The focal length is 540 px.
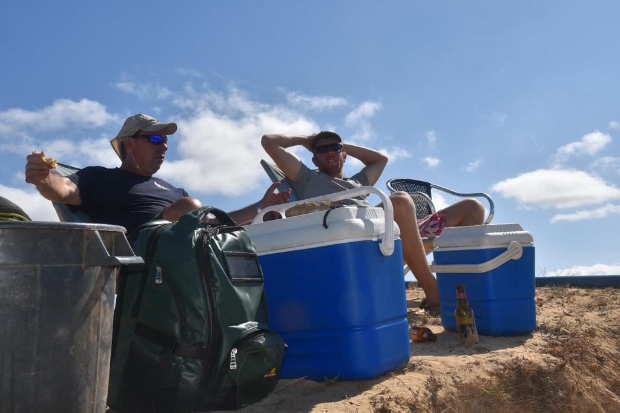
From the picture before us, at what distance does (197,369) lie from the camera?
6.31ft

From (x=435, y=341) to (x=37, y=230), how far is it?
8.12 ft

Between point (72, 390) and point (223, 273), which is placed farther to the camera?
point (223, 273)

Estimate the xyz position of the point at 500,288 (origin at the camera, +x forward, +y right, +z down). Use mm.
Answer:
(3305, 1161, 500)

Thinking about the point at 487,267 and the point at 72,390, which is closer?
the point at 72,390

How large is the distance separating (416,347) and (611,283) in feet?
12.1

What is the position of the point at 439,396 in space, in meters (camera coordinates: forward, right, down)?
(2.37, 0.57, 0.83)

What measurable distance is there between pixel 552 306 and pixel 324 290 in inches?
116

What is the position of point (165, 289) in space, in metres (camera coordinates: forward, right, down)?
(1.95, -0.52, 0.30)

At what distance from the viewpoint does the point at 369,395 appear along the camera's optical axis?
221 cm

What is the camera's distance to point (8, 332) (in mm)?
1327

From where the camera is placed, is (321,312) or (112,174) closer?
(321,312)

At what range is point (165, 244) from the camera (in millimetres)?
1972

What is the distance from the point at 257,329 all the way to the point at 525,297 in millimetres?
2037

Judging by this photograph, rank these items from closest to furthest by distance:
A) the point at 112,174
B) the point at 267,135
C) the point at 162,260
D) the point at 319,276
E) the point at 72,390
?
the point at 72,390 < the point at 162,260 < the point at 319,276 < the point at 112,174 < the point at 267,135

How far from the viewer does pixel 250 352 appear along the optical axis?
1998 mm

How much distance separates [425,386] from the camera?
94.1 inches

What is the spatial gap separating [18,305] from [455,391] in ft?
6.13

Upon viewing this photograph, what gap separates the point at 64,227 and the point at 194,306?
2.13 ft

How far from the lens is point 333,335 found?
230 centimetres

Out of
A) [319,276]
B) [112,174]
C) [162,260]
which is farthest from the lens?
[112,174]

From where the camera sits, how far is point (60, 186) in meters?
2.69

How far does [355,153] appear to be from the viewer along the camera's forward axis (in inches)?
178
